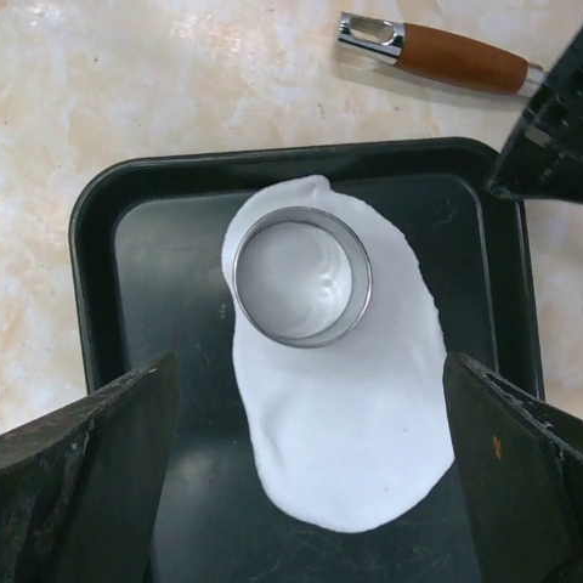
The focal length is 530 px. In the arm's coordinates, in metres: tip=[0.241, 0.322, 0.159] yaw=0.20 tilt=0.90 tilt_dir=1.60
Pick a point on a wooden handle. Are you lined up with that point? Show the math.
Wooden handle: at (445, 57)
Going straight down, the gripper lands at: (261, 335)
Offset right in the picture ≈ 0.096 m
Offset up in the picture ≈ 0.153 m
Picture right, in the arm's axes = (cos(yaw), sin(yaw)) = (cos(0.20), sin(0.20)) = (0.980, 0.199)
Picture up, in the arm's axes = (-sin(yaw), cos(yaw)) = (-0.199, 0.980)
Move = offset right × picture right + offset up × picture up = 0.096 × (0.980, 0.199) + 0.153 × (-0.199, 0.980) = (0.064, 0.169) m
Goal = tip + move = (0.241, 0.322) + (0.064, 0.169) = (0.305, 0.491) m
Distance to move = √(0.064² + 0.169²) = 0.181 m
Lined up (within 0.02 m)? 0.181 ≥ 0.02, so no
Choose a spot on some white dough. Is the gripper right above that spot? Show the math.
White dough: at (341, 400)
Going straight down, the gripper lands at: (261, 335)
Offset right in the picture ≈ 0.045 m
Offset up in the picture ≈ -0.037 m
Picture right, in the arm's axes = (cos(yaw), sin(yaw)) = (cos(0.20), sin(0.20)) = (0.980, 0.199)
Picture up, in the arm's axes = (-sin(yaw), cos(yaw)) = (-0.199, 0.980)
Move = offset right × picture right + offset up × picture up = 0.045 × (0.980, 0.199) + (-0.037) × (-0.199, 0.980) = (0.051, -0.027) m
Goal = tip + move = (0.241, 0.322) + (0.051, -0.027) = (0.292, 0.295) m
Distance to move = √(0.051² + (-0.027)²) = 0.058 m
Lined up (within 0.02 m)? 0.058 ≥ 0.02, so no
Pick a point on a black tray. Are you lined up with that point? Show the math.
Black tray: at (156, 207)
Going straight down, the gripper lands at: (261, 335)
Offset right in the picture ≈ -0.056 m
Offset up in the picture ≈ 0.069 m
Picture right, in the arm's axes = (cos(yaw), sin(yaw)) = (cos(0.20), sin(0.20)) = (0.980, 0.199)
Picture up, in the arm's axes = (-sin(yaw), cos(yaw)) = (-0.199, 0.980)
Move = offset right × picture right + offset up × picture up = -0.056 × (0.980, 0.199) + 0.069 × (-0.199, 0.980) = (-0.069, 0.056) m
Goal = tip + move = (0.241, 0.322) + (-0.069, 0.056) = (0.172, 0.378) m
Distance to move = √((-0.069)² + 0.056²) = 0.089 m
Lined up (within 0.02 m)? 0.089 ≥ 0.02, so no
